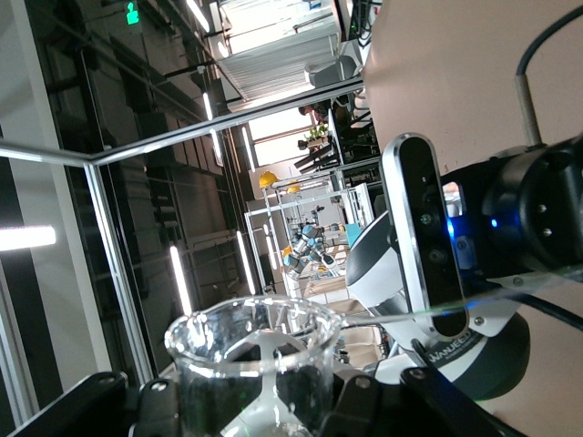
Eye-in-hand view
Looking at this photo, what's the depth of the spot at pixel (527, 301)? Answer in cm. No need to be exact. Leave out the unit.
20
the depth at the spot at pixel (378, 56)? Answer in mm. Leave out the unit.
1040
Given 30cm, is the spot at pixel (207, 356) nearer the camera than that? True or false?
True
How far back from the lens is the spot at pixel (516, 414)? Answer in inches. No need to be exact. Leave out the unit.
25
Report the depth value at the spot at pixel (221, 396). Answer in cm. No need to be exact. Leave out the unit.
9
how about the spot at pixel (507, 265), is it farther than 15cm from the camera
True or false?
True
